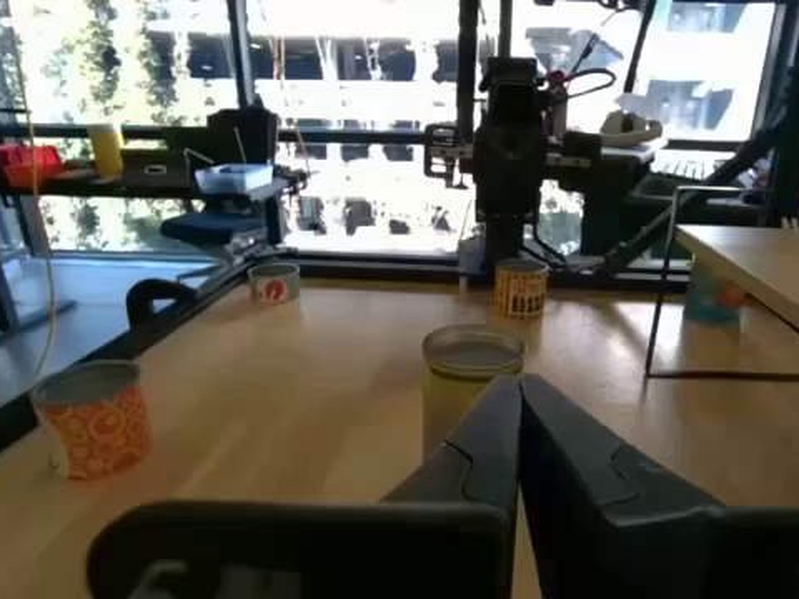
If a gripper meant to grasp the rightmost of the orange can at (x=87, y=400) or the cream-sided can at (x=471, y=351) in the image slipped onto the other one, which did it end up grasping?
the orange can
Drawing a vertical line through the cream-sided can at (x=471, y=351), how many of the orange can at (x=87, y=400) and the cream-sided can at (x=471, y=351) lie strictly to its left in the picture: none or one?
one
